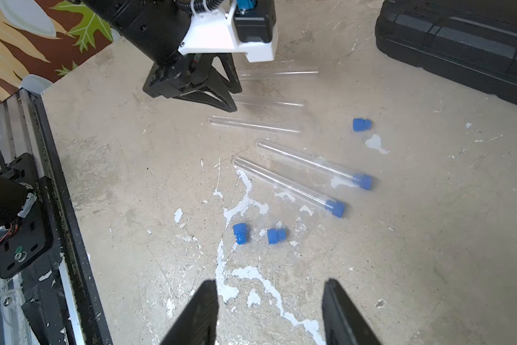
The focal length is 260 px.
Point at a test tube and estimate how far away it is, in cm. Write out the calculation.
Location: (314, 197)
Endpoints: (234, 158), (343, 211)
Size in pixels = √((343 - 234)² + (211 - 158)²) = 121 px
Physical size ≈ 16.0 cm
Depth = focal length × physical size / size in pixels = 260 × 16.0 / 121 = 34.4 cm
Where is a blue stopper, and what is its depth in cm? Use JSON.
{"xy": [362, 124], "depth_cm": 34.0}
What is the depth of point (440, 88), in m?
0.350
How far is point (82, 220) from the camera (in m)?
0.379
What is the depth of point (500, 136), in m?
0.303
